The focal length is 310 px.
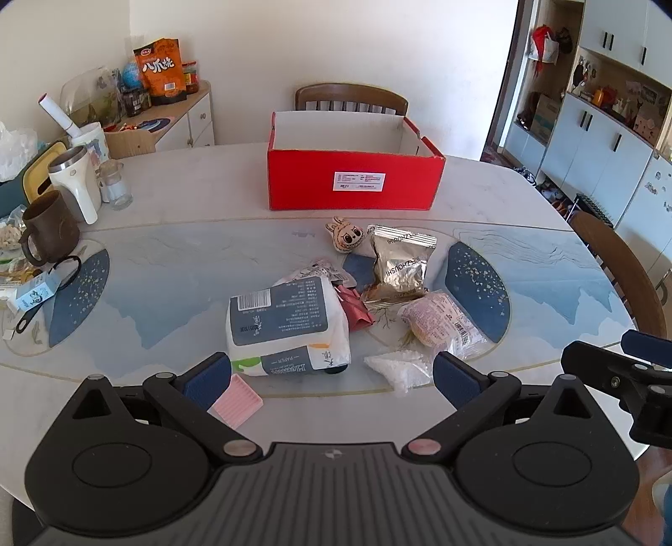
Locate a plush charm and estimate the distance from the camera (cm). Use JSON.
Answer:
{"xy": [345, 237], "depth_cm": 42.5}

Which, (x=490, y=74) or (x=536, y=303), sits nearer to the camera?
(x=536, y=303)

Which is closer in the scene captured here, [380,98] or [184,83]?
[184,83]

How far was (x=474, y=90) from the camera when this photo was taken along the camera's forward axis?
3.692 ft

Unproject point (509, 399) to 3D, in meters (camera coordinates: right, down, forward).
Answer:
(0.052, 0.035, 0.076)

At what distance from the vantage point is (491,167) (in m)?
0.708

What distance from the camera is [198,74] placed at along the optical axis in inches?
39.44

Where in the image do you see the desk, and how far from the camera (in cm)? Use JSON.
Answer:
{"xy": [176, 197], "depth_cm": 51.9}

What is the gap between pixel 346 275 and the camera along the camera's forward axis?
0.407 m

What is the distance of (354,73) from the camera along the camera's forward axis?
1.077 m

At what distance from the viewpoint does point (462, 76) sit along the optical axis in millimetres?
1077

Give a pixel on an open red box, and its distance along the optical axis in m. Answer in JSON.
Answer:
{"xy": [355, 180], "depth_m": 0.468}

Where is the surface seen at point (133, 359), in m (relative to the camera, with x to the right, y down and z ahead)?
(-0.225, 0.090, 0.299)

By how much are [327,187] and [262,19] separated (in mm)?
971

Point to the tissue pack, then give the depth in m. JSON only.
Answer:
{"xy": [290, 325], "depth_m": 0.289}

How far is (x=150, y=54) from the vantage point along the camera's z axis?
2.449ft

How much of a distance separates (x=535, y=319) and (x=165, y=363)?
0.478 metres

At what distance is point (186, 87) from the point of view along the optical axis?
96.1cm

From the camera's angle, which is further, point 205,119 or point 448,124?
point 448,124

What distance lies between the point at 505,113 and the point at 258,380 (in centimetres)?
339.3

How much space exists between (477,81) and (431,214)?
1067mm
